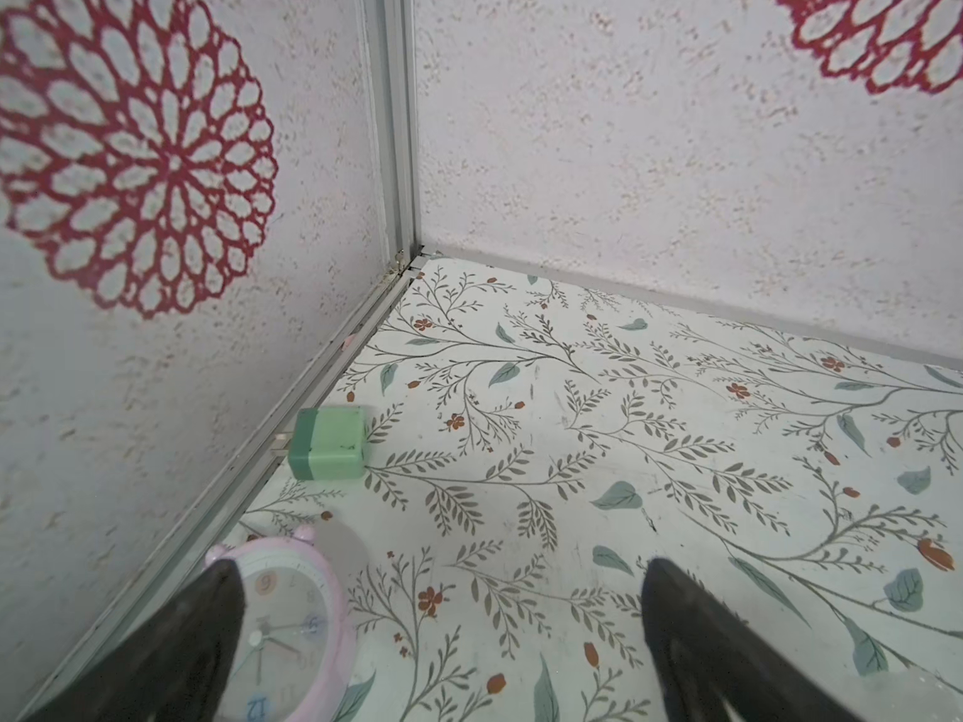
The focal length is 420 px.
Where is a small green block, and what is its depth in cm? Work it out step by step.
Location: (328, 445)
Opposite edges: (287, 443), (367, 443)
Apparent span = 367 - 287 = 80 px
Physical span ~ 5.0 cm
Depth = focal length * physical span / apparent span = 420 * 5.0 / 80 = 26.2 cm
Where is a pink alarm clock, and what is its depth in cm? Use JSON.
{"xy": [285, 621], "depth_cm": 20.1}
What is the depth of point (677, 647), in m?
0.082
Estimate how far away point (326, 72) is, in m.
0.341
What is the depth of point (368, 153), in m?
0.416
